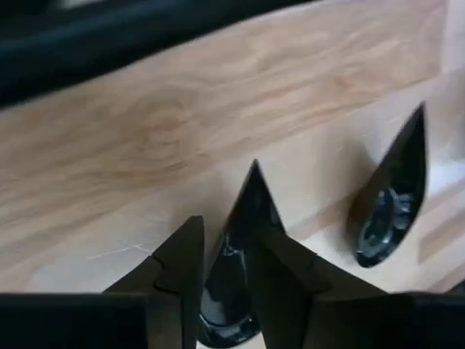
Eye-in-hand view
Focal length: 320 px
[INFO] fingertip aim correction toward the teardrop plate at x=235, y=254: Right: 0.006 m, then down: 0.020 m.
[INFO] viewer distance to the teardrop plate at x=235, y=254: 0.131 m.
